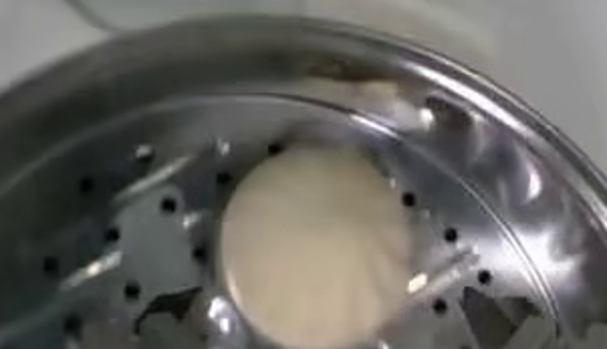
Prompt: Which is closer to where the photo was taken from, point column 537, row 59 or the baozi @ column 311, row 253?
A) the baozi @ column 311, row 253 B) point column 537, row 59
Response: A)

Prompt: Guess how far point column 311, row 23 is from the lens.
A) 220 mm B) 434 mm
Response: A)

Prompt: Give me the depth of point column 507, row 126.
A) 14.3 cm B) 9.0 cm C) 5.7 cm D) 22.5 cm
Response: D)

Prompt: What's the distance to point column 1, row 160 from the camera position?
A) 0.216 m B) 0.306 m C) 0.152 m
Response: A)

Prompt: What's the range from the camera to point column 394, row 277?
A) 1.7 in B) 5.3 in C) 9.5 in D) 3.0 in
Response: C)

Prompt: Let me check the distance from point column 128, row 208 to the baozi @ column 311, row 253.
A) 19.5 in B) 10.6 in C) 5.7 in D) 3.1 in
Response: D)

